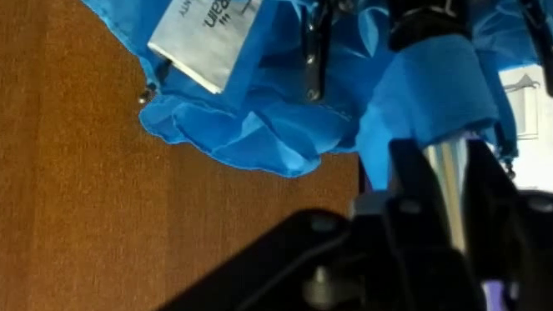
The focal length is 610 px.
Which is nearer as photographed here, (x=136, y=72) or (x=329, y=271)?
(x=329, y=271)

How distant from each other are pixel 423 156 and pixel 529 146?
0.26m

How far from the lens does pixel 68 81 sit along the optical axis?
18.40 inches

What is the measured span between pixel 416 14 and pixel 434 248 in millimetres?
83

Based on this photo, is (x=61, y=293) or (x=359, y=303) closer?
(x=359, y=303)

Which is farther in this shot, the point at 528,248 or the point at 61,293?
the point at 61,293

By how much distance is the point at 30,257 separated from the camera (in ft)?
1.47

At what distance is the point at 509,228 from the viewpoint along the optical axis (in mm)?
122

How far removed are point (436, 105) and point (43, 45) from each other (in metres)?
0.38

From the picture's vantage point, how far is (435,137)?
0.15 m

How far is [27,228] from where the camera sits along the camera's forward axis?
44.8 cm

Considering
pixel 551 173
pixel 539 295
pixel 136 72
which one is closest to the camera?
pixel 539 295

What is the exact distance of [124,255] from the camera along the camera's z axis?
476 millimetres

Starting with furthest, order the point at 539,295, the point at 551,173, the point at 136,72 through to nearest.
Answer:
1. the point at 136,72
2. the point at 551,173
3. the point at 539,295

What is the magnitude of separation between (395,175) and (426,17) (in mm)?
48

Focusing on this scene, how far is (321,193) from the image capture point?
1.791 feet

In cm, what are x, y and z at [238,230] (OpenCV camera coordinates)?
(-3.1, 6.1, 51.4)

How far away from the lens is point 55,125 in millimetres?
461

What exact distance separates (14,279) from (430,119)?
372mm

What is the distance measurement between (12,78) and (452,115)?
1.247ft

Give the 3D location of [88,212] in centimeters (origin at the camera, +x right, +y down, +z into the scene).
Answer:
(-13.6, 4.1, 46.7)

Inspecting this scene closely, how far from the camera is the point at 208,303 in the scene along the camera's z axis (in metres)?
0.10

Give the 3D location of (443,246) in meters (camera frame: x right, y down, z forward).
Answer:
(0.029, 0.016, 0.105)
